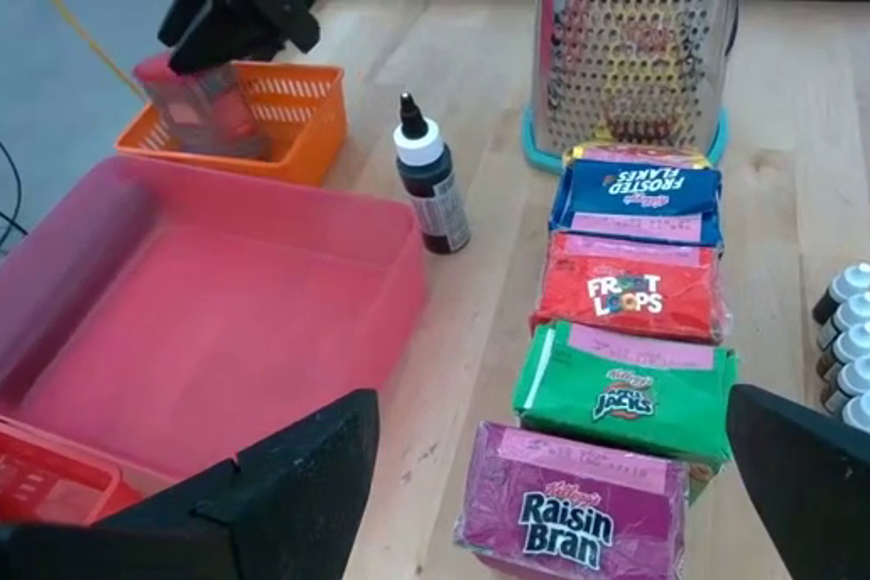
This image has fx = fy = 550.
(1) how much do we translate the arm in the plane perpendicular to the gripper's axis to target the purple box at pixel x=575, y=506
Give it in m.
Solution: 0.014 right and 0.062 down
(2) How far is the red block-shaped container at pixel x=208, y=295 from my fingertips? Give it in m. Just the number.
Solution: 0.359
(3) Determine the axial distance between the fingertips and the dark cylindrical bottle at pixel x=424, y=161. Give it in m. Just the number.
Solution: 0.233
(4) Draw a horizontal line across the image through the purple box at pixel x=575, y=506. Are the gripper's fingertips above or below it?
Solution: above
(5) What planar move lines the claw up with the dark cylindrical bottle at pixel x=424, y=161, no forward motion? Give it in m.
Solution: 0.055 left and 0.028 up
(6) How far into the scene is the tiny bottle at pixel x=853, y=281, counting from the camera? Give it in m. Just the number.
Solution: 0.296
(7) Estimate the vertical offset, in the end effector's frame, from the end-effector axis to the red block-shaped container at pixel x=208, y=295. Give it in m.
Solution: 0.069 down
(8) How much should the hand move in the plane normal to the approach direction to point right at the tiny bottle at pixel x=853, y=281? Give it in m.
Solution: 0.182 right and 0.031 down
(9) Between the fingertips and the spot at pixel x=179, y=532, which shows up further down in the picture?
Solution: the spot at pixel x=179, y=532
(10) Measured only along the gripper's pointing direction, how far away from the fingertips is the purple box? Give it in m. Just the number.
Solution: 0.044
